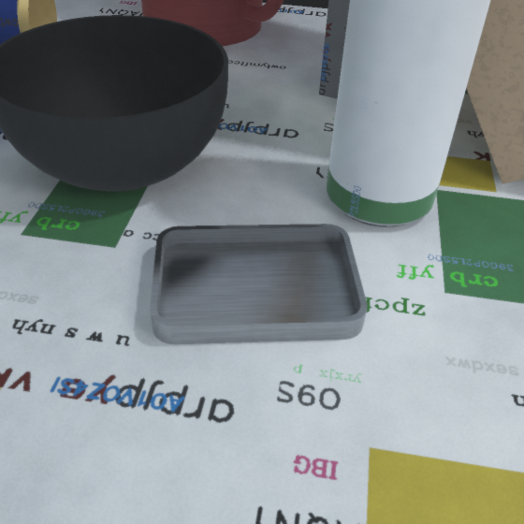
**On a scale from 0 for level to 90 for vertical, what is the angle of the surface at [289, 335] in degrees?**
90°

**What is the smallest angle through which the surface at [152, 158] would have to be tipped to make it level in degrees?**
76°

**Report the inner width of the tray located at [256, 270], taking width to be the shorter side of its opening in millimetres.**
53 millimeters

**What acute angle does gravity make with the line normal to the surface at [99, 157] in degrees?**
79°

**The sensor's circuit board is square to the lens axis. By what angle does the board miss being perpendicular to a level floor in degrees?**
42°

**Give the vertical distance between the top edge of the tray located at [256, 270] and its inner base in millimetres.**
8 millimeters

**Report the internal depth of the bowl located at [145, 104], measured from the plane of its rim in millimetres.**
51 millimeters

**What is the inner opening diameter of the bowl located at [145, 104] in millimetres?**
109 millimeters

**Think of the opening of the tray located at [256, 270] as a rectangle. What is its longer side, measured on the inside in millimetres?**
78 millimeters

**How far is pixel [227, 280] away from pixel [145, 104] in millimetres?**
142 millimeters

